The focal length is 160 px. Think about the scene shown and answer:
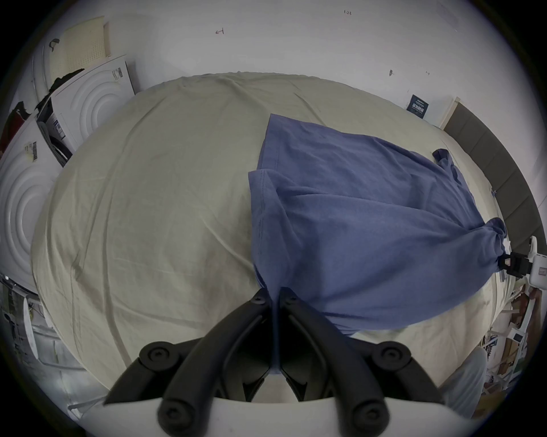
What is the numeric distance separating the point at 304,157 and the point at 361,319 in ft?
0.673

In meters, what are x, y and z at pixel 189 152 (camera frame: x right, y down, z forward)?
(-0.126, -0.100, 0.209)

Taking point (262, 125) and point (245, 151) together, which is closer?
point (245, 151)

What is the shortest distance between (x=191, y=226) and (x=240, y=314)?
0.357ft

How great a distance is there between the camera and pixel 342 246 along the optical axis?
158 mm

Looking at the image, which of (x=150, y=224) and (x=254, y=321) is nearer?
(x=254, y=321)

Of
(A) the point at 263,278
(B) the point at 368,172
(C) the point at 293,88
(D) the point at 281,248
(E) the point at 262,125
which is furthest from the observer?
(C) the point at 293,88

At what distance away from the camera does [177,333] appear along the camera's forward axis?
102 mm

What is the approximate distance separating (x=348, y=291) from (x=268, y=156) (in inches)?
7.27

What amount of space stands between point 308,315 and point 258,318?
28 millimetres

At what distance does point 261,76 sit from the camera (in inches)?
19.63

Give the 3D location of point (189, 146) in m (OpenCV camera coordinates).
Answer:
(-0.134, -0.116, 0.217)

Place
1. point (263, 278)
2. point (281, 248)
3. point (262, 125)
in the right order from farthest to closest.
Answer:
point (262, 125)
point (281, 248)
point (263, 278)

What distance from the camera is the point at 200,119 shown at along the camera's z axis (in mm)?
260

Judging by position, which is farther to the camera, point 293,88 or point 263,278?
point 293,88

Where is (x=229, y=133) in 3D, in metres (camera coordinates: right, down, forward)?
(-0.072, -0.141, 0.235)

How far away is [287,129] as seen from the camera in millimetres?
232

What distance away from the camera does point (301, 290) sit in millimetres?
138

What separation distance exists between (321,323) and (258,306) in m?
0.039

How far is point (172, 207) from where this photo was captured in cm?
16.3

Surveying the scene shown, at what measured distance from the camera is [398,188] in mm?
214

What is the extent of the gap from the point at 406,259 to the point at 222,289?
0.211m

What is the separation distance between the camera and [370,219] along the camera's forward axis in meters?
0.176
